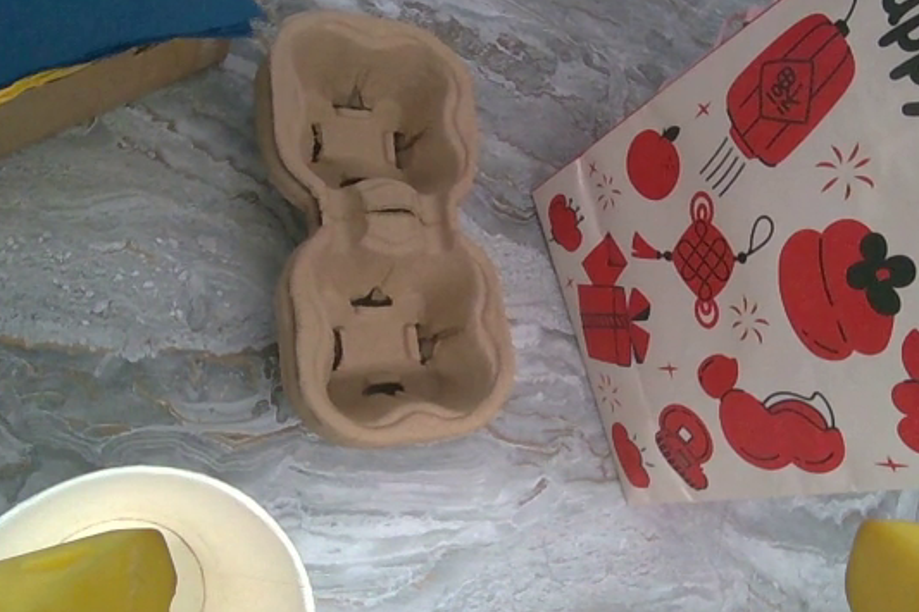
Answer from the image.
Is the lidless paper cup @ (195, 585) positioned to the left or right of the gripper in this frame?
left
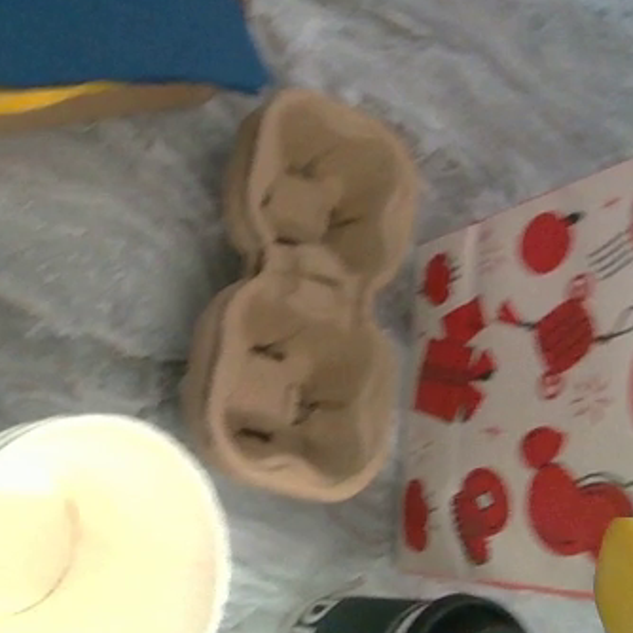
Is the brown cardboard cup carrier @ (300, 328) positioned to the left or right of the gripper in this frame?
right
